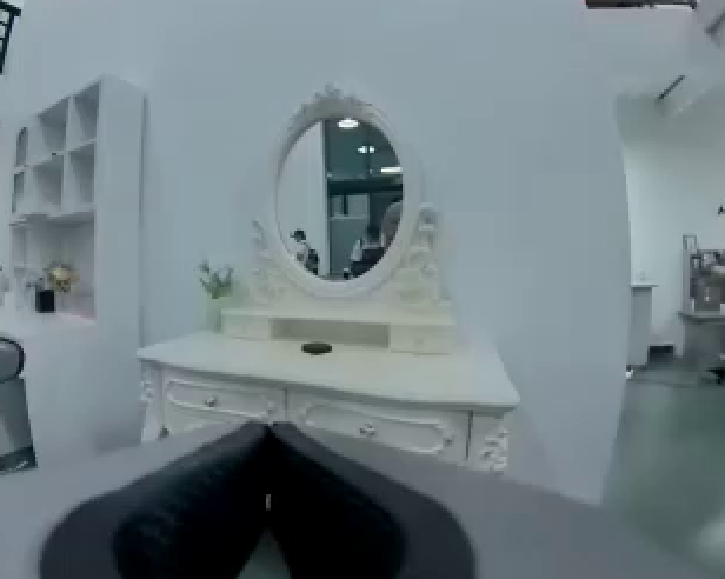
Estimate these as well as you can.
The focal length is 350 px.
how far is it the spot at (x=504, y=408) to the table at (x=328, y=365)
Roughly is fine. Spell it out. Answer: forty-three centimetres
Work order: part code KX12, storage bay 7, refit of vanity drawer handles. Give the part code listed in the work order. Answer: KX12
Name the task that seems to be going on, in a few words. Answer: Approaching a dressing table, perhaps to pick something up
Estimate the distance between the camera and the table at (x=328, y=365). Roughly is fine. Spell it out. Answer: ninety-two centimetres
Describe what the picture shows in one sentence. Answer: A dark gripper points toward an ornate white dressing table with an oval mirror against a pale wall, with white shelves on the left and another room area on the right.
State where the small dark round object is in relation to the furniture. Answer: The small dark round object is on top of the white dressing table, in front of the mirror.
